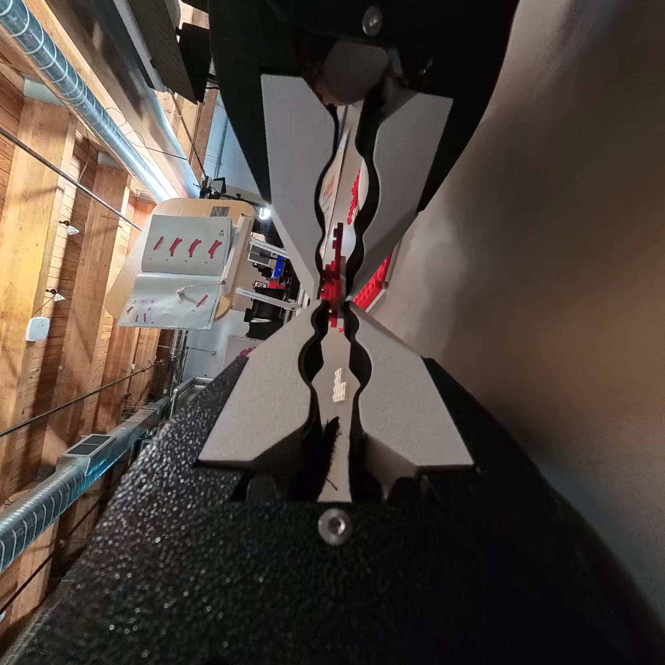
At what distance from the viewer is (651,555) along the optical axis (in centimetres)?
5.8

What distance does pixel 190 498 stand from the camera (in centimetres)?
5.7

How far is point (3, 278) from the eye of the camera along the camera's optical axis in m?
2.73

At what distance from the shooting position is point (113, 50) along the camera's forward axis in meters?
2.68

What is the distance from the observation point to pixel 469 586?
0.141 feet

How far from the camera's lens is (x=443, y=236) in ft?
0.50

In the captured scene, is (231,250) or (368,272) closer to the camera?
(368,272)

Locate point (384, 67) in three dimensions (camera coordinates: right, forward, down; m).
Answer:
(0.019, 0.104, -0.099)

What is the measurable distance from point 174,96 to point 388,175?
22.021 ft

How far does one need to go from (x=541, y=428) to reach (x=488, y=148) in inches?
4.95

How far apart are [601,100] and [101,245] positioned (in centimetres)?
525.3

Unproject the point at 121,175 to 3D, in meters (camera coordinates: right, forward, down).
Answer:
(-3.025, 3.991, -2.247)

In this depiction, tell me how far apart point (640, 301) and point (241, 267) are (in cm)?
59.4

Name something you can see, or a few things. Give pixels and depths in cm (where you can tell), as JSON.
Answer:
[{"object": "white tray", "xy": [374, 280]}, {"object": "beige table", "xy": [522, 324], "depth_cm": 9.7}, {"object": "open instruction booklet", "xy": [180, 269], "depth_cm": 55.5}]

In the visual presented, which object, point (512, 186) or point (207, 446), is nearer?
point (207, 446)

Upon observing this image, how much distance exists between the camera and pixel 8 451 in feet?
9.44

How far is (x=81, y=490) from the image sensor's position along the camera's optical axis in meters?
3.49
